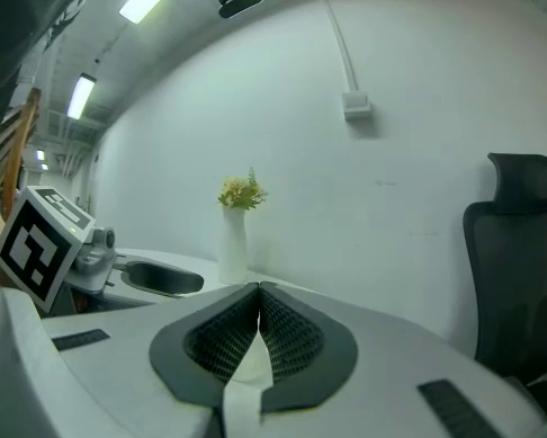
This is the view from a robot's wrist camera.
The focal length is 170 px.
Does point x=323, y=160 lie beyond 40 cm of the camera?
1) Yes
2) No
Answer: 1)
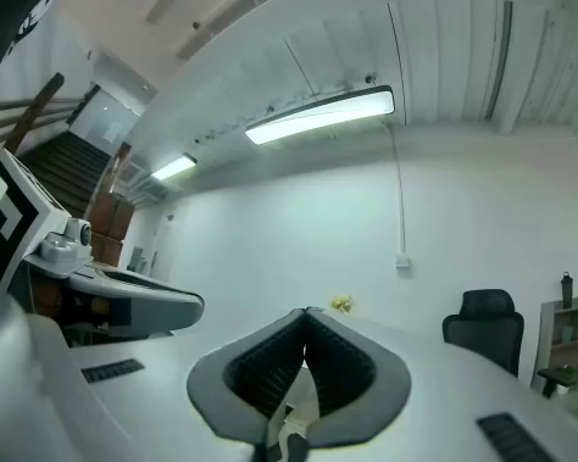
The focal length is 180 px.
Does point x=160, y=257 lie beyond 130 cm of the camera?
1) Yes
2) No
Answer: 1)
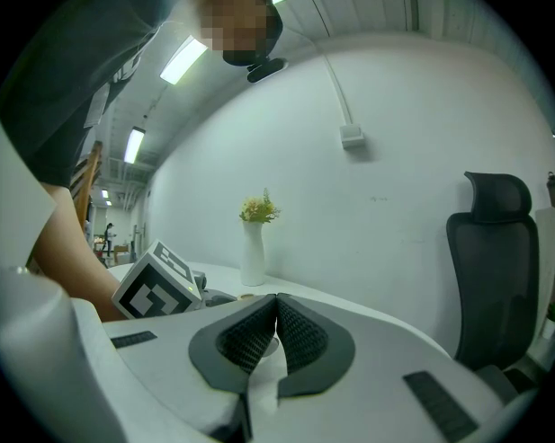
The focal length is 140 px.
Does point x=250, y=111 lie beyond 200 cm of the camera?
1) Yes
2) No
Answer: 2)
